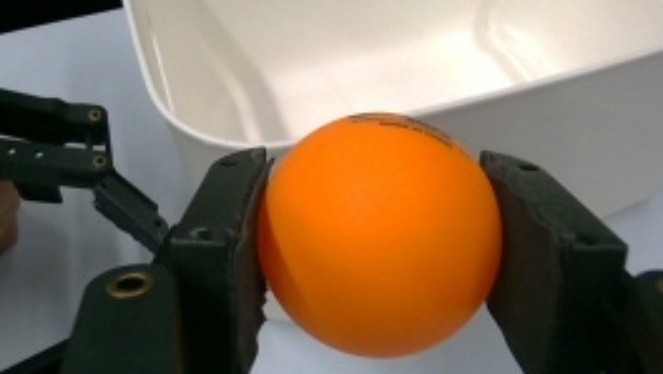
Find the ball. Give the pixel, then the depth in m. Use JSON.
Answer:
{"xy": [372, 234], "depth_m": 0.067}

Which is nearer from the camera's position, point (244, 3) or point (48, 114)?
point (48, 114)

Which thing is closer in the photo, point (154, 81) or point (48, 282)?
point (154, 81)

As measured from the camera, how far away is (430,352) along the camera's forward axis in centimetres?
26.2

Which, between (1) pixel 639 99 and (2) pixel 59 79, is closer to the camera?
(1) pixel 639 99

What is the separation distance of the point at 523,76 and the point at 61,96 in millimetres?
302

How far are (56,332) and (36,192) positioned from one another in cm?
7.1

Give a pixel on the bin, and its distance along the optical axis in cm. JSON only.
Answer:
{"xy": [440, 1], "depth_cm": 35.1}

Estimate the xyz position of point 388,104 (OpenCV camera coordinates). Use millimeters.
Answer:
(35, -53, 343)

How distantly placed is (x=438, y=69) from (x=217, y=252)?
1.059ft

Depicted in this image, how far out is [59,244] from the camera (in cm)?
29.1

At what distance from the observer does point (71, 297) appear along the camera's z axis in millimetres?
274

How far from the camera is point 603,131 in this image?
0.201 meters

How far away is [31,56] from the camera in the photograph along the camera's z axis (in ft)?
1.206

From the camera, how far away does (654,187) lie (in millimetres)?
284

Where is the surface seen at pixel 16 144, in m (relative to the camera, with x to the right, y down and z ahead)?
(-0.126, -0.017, 0.213)

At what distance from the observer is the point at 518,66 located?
35.8cm

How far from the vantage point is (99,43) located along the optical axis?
0.375 m

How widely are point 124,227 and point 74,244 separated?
8.4cm
